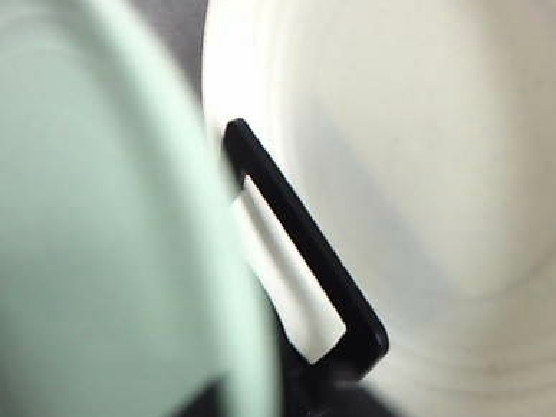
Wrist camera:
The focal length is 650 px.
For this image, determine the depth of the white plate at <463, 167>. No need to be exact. 21 centimeters
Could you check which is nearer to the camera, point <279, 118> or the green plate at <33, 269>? the green plate at <33, 269>
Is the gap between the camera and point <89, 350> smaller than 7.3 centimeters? no
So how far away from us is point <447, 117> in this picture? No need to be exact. 21 centimeters
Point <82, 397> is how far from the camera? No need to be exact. 17 centimeters
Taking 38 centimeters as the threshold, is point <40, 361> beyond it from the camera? no
